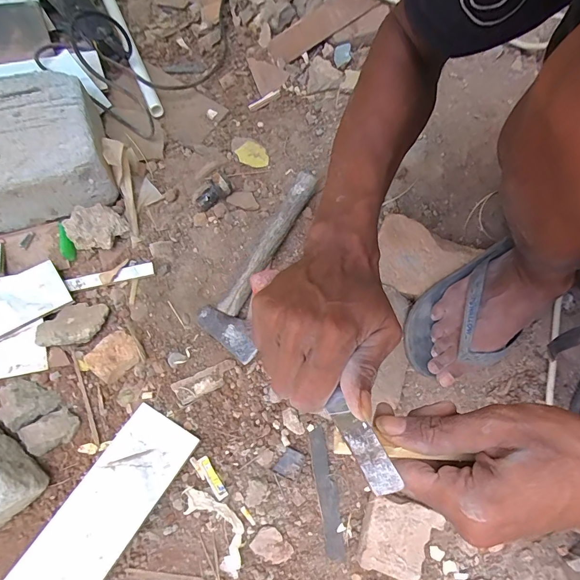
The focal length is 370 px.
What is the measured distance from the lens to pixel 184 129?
0.653m

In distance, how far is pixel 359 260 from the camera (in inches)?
10.46

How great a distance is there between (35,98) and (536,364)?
2.669 ft

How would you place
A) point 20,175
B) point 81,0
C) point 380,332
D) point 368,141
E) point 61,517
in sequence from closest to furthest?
point 380,332, point 368,141, point 61,517, point 20,175, point 81,0

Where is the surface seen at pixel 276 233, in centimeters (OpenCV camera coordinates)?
(-1.9, -8.2, 56.1)

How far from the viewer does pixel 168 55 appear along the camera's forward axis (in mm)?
707

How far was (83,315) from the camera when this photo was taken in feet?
1.748

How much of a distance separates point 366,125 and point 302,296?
0.544 feet

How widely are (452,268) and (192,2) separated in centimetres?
66.7

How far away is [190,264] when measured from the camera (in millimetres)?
577

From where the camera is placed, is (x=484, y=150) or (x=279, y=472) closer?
(x=279, y=472)

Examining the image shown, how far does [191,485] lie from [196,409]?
9.8 cm

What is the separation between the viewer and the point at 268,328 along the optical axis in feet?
0.800

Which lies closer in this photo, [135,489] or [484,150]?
[135,489]

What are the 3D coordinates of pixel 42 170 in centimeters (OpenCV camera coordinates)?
(-33.4, -15.9, 52.5)

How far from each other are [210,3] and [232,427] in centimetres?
73.5

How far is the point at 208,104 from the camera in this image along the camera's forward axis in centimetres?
67.4

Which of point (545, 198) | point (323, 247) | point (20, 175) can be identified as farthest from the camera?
point (20, 175)

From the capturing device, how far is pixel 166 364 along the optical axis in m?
0.519

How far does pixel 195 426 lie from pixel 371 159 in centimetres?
40.4

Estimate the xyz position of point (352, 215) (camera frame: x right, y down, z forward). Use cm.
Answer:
(4.8, -5.5, 28.2)

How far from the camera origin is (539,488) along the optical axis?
15.6 centimetres

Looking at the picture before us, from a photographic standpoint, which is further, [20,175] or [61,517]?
[20,175]
